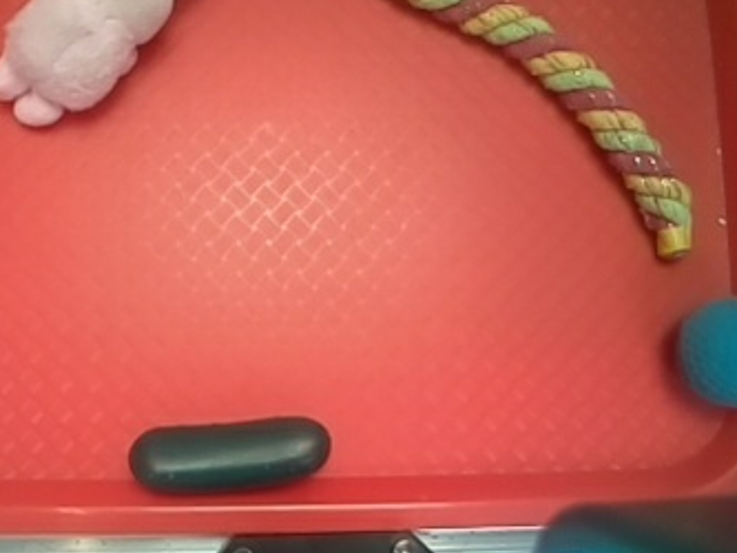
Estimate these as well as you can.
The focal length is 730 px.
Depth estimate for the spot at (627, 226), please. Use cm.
31.2 cm
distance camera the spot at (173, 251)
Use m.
0.284 m
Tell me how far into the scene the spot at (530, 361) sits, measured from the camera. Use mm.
298 mm
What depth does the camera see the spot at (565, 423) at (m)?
0.296 m
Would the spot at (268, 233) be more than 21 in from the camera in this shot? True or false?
false
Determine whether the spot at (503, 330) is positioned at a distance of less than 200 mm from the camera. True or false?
false
